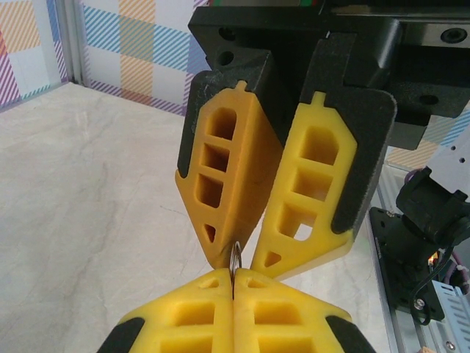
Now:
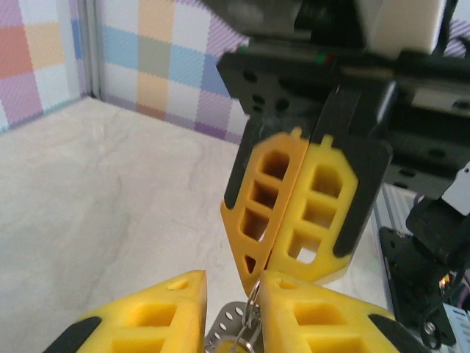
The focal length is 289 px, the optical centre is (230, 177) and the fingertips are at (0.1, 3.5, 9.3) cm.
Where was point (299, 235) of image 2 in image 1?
[294, 211]
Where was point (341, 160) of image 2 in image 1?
[335, 120]
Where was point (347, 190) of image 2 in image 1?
[345, 154]
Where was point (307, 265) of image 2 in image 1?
[301, 243]
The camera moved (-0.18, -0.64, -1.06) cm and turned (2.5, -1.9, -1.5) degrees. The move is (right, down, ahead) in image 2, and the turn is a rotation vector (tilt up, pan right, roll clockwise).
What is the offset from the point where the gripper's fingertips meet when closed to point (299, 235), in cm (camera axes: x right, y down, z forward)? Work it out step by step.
In image 1: (294, 211)
Lens distortion: small
Corrected for the turn = (294, 211) rotated by (-2.5, 1.9, 1.5) degrees = (303, 226)
Disparity in y = 226 − 235 = -9 px, too small to triangulate
Estimated depth ≈ 10.0 cm
Right of the camera = (x − centre x) × depth ÷ focal length = (299 − 230) × 10.0 ÷ 289 = 2.4 cm
Down from the camera = (y − centre y) × depth ÷ focal length = (235 − 177) × 10.0 ÷ 289 = 2.0 cm
Offset = (right, down, depth) − fingertips = (2.4, 2.0, 10.0) − (0.1, 3.5, 9.3) = (2.3, -1.5, 0.7) cm
Would closing now pinch that exact spot? maybe
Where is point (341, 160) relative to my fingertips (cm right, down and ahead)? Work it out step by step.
In image 1: (335, 120)
Lens distortion: small
Corrected for the turn = (335, 120) rotated by (-2.5, 1.9, 1.5) degrees = (346, 135)
Disparity in y = 135 − 160 = -25 px
Pixels from centre = 135 − 177 = -42 px
Depth = (focal length × move down − pixels from centre × move ahead) ÷ disparity = (289 × (-0.64) − (-42) × (-1.06)) ÷ (-25) = (-184.96 − 44.52) ÷ (-25) = -229.48 ÷ (-25) = 9.2 cm
Right of the camera = (x − centre x) × depth ÷ focal length = (341 − 230) × 9.2 ÷ 289 = 3.5 cm
Down from the camera = (y − centre y) × depth ÷ focal length = (160 − 177) × 9.2 ÷ 289 = -0.5 cm
Offset = (right, down, depth) − fingertips = (3.5, -0.5, 9.2) − (0.1, 3.5, 9.3) = (3.4, -4.0, -0.1) cm
Would closing now pinch that exact spot? no
